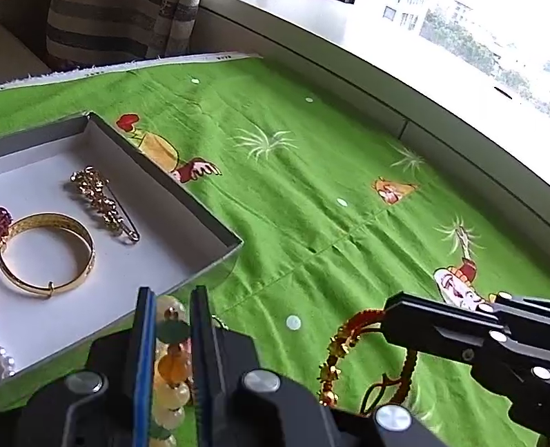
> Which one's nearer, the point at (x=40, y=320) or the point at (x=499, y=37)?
point at (x=40, y=320)
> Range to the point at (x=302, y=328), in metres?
0.261
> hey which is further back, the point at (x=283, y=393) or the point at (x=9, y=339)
point at (x=9, y=339)
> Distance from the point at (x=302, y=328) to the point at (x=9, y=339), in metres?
0.171
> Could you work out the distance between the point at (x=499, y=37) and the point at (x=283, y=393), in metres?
0.931
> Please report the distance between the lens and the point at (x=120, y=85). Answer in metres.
0.415
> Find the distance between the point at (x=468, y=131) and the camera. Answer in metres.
0.466
